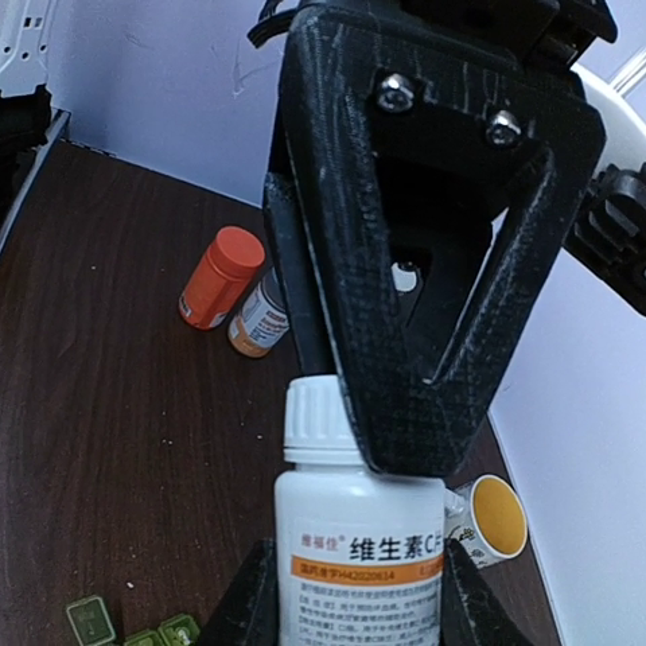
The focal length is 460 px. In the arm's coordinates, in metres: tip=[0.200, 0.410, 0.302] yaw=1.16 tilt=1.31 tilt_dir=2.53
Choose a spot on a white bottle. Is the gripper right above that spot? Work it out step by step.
White bottle: at (360, 532)
Where the gripper would land: (363, 564)
Error right in the image ~ -0.019 m
Error up in the image ~ -0.004 m
Image right, in the arm's axes = (cos(yaw), sin(yaw)) = (cos(1.16), sin(1.16)) = (0.399, 0.917)
Image up, in the arm's axes = (-sin(yaw), cos(yaw)) = (-0.917, 0.399)
Move = error right * image right + error up * image up = -0.019 * (0.399, 0.917) + (-0.004) * (-0.917, 0.399) = (-0.004, -0.019) m
Goal = tip + move = (0.200, 0.410) + (-0.004, -0.019) = (0.196, 0.391) m
Distance to move = sqrt((-0.004)**2 + (-0.019)**2) = 0.019 m
Lined up (within 0.02 m)? 0.019 < 0.02, so yes
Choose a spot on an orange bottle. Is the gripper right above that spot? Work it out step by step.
Orange bottle: at (234, 256)
Where the gripper would land: (363, 564)
Error right in the image ~ -0.015 m
Error up in the image ~ 0.308 m
Image right, in the arm's axes = (cos(yaw), sin(yaw)) = (cos(1.16), sin(1.16)) = (0.399, 0.917)
Image up, in the arm's axes = (-sin(yaw), cos(yaw)) = (-0.917, 0.399)
Move = error right * image right + error up * image up = -0.015 * (0.399, 0.917) + 0.308 * (-0.917, 0.399) = (-0.288, 0.109) m
Goal = tip + move = (0.200, 0.410) + (-0.288, 0.109) = (-0.088, 0.519) m
Distance to move = sqrt((-0.288)**2 + 0.109**2) = 0.308 m
Lined up (within 0.02 m)? 0.308 >= 0.02, so no
